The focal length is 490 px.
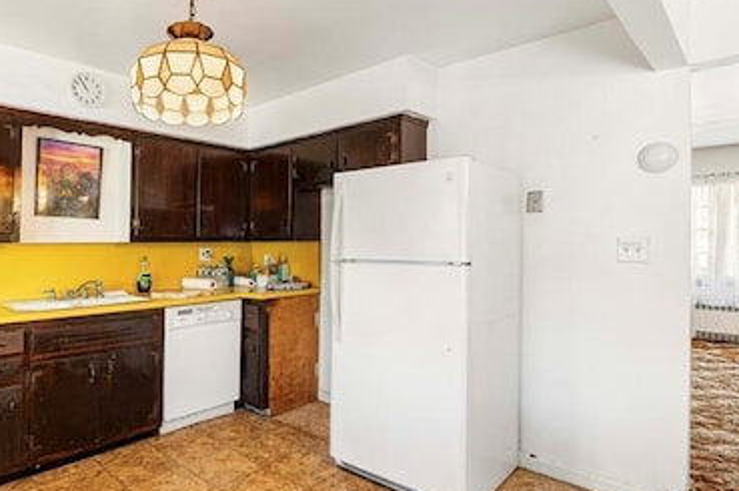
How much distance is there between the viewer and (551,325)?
10.6 feet

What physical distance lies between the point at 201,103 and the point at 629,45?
92.6 inches

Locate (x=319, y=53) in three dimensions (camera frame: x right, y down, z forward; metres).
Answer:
(-0.37, -1.27, 3.17)

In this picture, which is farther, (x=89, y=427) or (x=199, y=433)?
(x=199, y=433)

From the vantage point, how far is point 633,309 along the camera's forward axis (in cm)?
298

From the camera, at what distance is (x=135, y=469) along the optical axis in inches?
108

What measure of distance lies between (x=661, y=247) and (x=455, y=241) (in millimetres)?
1124

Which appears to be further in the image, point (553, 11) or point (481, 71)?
point (481, 71)

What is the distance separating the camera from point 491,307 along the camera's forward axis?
9.40 ft

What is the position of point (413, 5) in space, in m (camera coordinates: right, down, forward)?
(0.19, -1.27, 2.62)

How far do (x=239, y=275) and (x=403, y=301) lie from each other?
234cm

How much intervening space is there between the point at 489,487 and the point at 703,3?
106 inches

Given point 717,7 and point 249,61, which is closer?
point 717,7

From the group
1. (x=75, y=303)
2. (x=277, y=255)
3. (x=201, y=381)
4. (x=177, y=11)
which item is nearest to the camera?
(x=177, y=11)

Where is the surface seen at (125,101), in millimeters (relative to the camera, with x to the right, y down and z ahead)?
(-1838, -1079, 3315)

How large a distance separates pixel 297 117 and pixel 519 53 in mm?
1661

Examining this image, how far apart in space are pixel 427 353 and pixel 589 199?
4.39 ft

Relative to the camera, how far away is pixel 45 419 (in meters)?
2.59

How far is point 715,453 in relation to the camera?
12.4 feet

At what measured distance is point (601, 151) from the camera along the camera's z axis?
3.08m

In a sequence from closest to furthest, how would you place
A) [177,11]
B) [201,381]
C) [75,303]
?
[177,11], [75,303], [201,381]

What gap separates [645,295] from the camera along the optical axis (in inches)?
116

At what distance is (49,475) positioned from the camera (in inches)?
102
